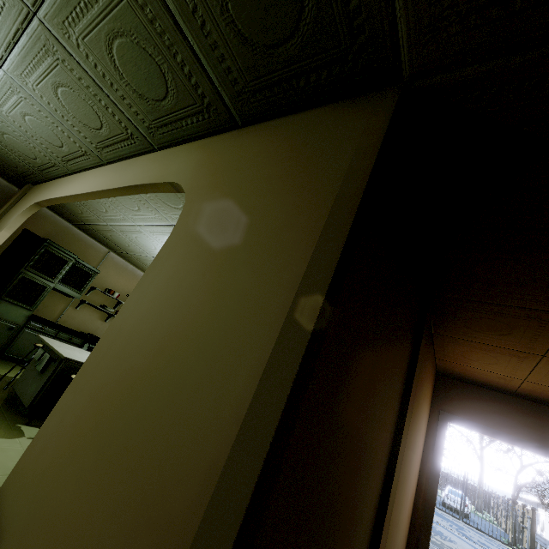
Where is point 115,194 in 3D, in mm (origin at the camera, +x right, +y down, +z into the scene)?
(-1481, -746, 2555)

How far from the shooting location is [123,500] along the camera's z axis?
2.56 ft

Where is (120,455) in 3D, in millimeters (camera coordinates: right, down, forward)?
(-487, 571, 868)

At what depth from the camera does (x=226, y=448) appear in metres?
0.72

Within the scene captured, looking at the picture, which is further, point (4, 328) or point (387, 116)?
point (4, 328)

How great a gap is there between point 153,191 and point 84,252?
17.5 feet

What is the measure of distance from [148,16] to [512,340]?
3.91 meters

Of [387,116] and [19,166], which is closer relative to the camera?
[387,116]

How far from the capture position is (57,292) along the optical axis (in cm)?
597

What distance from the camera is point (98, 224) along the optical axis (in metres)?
5.16

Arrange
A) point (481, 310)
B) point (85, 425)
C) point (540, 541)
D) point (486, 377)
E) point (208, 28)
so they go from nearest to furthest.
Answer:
point (85, 425) < point (208, 28) < point (481, 310) < point (486, 377) < point (540, 541)

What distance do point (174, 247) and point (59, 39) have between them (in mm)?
1700

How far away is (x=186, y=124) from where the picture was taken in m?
2.00

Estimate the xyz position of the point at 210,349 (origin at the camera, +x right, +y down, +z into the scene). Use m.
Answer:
(-0.22, 0.25, 0.93)

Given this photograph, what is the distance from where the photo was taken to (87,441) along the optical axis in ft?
3.17

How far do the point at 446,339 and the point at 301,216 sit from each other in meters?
3.23

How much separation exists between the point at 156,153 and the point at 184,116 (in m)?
0.63

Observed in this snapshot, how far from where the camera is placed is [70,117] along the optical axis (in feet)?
8.18

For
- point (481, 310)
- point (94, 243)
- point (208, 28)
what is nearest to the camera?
point (208, 28)

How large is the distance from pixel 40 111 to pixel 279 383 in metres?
3.44

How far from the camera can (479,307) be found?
2.52 meters

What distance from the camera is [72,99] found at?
7.45 feet

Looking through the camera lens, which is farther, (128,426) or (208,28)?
(208,28)
